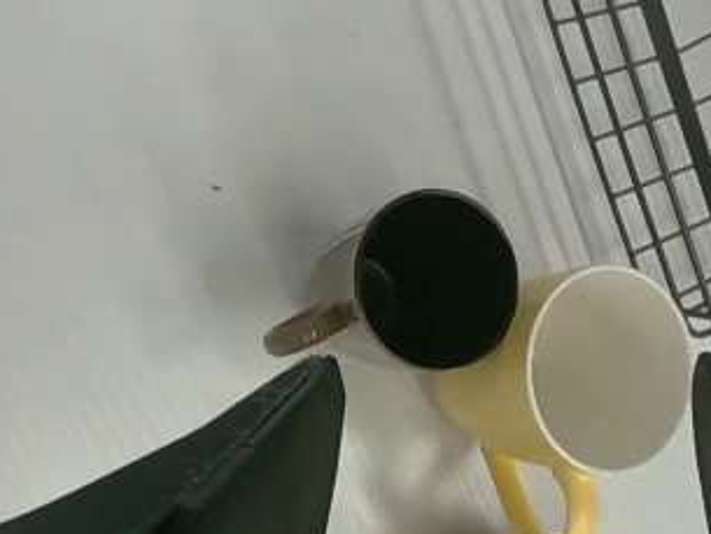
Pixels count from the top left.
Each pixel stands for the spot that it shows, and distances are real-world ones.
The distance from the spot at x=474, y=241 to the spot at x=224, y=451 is 25.8 centimetres.
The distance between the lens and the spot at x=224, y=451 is 10.5 centimetres.
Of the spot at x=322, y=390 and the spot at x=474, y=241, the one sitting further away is the spot at x=474, y=241.
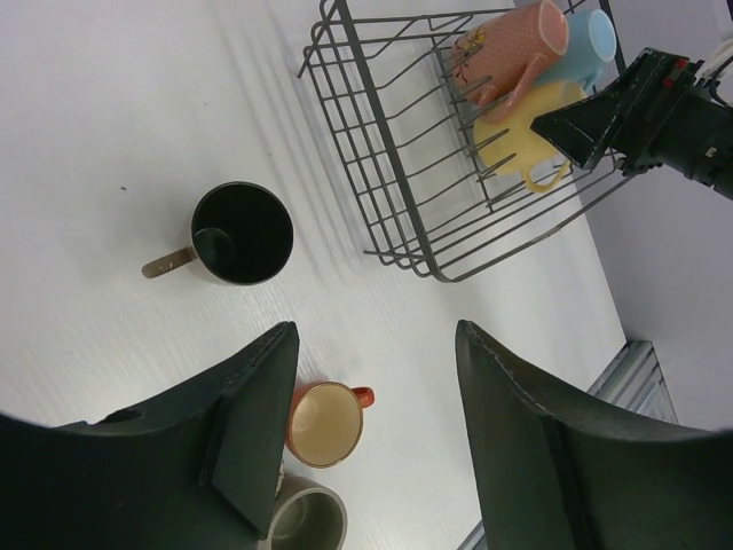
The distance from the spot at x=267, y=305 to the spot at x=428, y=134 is 26.6 centimetres.
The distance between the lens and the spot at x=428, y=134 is 50.0 centimetres.
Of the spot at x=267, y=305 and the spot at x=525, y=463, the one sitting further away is the spot at x=267, y=305.
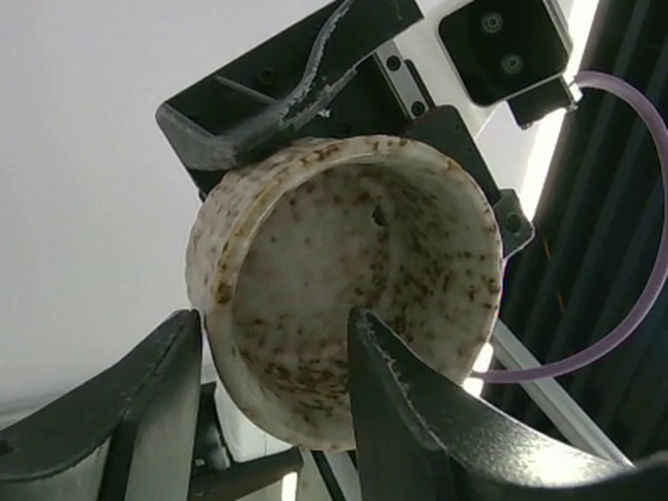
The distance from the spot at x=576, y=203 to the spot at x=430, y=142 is 236.4 centimetres.
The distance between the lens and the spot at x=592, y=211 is 248.9 centimetres.
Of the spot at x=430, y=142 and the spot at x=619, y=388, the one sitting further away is the spot at x=619, y=388.
